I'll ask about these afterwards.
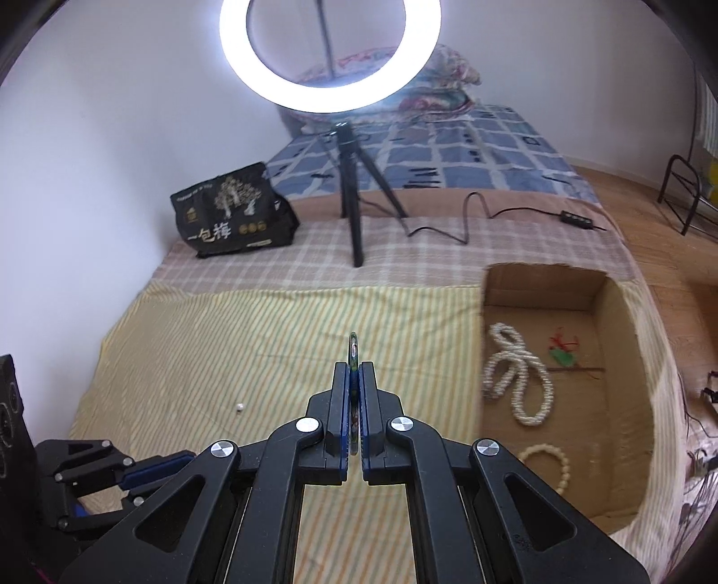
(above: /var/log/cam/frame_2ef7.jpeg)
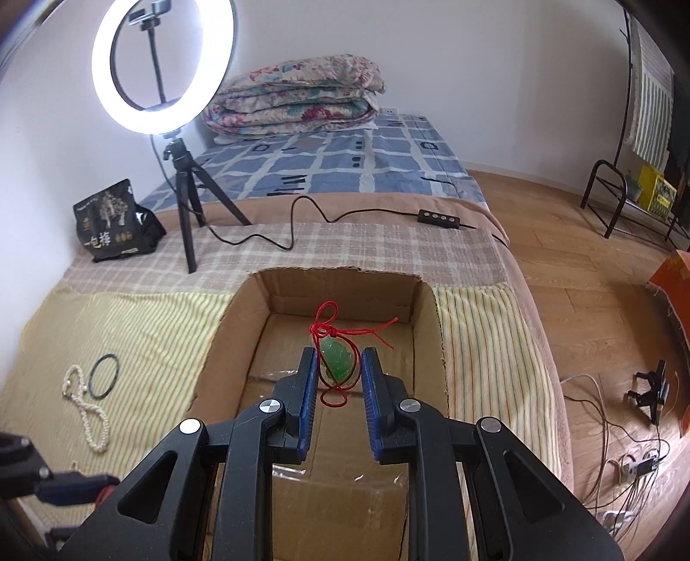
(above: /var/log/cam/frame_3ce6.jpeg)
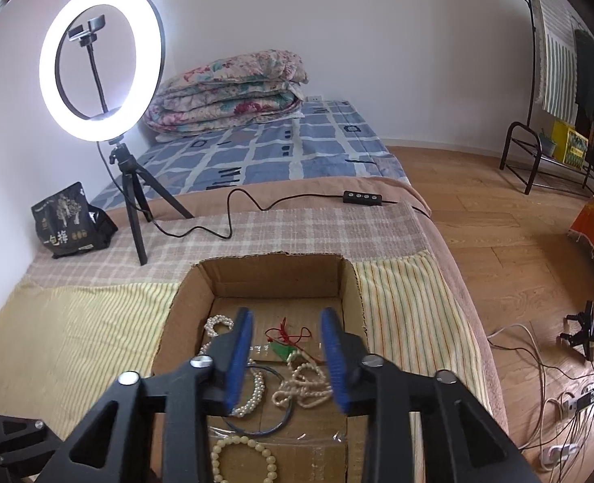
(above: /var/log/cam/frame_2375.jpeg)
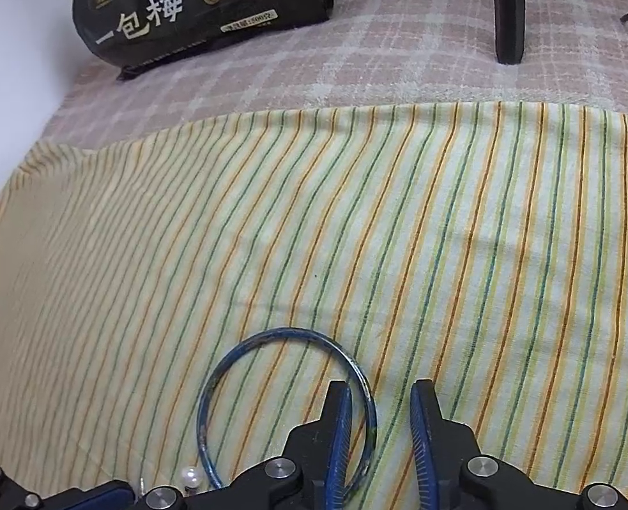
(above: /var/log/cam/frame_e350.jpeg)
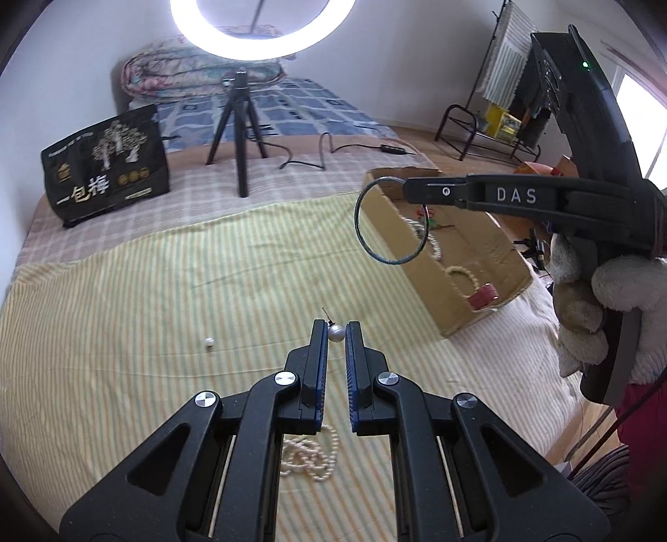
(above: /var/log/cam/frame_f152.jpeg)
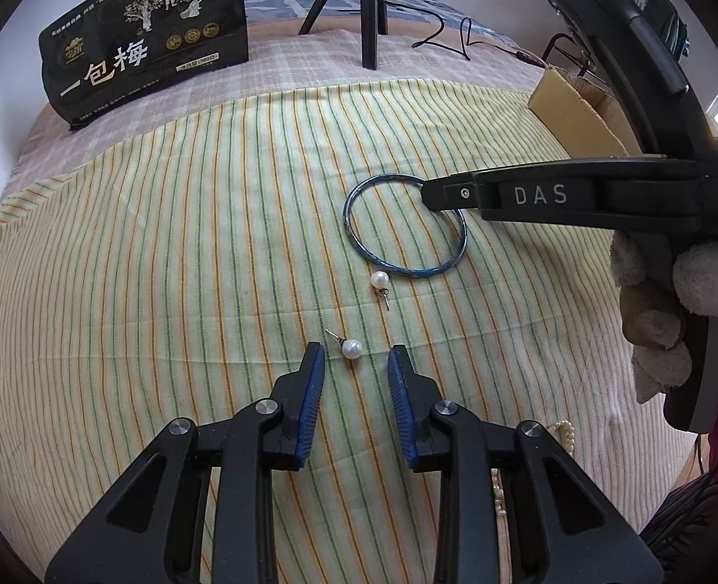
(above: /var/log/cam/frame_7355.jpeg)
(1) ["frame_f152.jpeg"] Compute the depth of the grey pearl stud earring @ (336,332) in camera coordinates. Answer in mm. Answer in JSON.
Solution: {"value_mm": 120}
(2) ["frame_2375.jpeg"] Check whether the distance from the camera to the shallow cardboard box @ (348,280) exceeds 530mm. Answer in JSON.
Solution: {"value": false}
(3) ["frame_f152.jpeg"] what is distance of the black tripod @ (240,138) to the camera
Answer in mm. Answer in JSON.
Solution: {"value_mm": 348}
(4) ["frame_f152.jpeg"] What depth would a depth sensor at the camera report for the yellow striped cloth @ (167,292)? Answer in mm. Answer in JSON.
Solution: {"value_mm": 243}
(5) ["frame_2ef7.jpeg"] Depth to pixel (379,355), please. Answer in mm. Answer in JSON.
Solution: {"value_mm": 293}
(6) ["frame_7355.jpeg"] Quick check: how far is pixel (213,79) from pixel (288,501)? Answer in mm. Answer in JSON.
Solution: {"value_mm": 330}
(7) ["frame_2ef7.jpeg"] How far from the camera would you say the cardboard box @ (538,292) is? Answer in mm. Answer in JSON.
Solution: {"value_mm": 259}
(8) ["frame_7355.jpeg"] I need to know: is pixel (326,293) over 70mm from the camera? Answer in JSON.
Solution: {"value": true}
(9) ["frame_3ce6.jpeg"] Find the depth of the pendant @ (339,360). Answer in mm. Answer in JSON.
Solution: {"value_mm": 121}
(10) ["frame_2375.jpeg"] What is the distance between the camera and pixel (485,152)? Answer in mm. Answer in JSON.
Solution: {"value_mm": 1385}
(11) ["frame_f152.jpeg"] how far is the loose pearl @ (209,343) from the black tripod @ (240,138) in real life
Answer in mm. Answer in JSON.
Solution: {"value_mm": 302}
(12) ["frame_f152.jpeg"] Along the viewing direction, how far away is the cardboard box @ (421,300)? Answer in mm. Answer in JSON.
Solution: {"value_mm": 305}
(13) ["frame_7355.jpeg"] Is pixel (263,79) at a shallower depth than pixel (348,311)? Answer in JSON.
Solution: {"value": false}
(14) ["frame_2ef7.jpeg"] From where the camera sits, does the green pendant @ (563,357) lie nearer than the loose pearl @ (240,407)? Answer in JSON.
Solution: {"value": true}
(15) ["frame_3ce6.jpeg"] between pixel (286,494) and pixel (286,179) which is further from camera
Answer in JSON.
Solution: {"value": "pixel (286,179)"}
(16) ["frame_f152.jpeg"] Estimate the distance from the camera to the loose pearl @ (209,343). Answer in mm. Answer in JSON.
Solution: {"value_mm": 219}
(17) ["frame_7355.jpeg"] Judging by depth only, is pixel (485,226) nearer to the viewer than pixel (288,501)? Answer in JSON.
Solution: {"value": false}
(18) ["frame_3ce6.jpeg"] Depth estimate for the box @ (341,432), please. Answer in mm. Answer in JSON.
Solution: {"value_mm": 195}
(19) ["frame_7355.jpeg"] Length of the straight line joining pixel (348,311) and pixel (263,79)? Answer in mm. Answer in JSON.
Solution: {"value_mm": 227}
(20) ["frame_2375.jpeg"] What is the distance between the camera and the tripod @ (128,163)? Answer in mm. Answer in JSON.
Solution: {"value_mm": 322}
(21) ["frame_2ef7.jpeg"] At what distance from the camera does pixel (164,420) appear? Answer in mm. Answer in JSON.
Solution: {"value_mm": 283}
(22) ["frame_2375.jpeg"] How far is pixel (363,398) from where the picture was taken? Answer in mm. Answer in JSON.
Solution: {"value_mm": 63}
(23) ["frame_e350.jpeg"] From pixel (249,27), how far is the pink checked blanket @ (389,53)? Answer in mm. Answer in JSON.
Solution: {"value_mm": 127}
